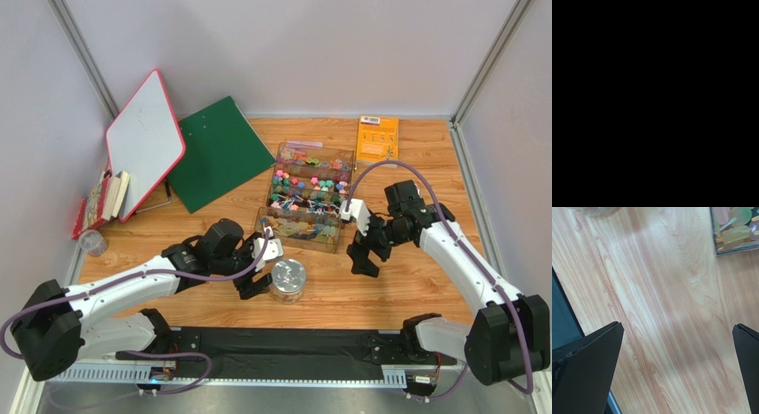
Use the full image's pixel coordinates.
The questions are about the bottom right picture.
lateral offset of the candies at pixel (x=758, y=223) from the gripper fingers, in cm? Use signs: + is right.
8.2
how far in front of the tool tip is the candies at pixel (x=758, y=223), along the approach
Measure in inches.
4.3
